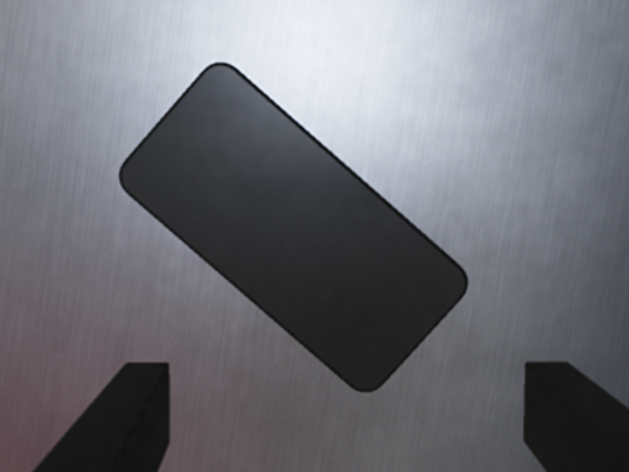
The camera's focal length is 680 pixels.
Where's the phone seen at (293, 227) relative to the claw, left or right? left
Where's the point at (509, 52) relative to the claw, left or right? right
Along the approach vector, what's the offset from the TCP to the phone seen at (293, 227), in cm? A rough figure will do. 17 centimeters
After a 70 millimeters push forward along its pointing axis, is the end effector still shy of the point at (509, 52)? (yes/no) yes
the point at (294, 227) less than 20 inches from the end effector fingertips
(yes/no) yes
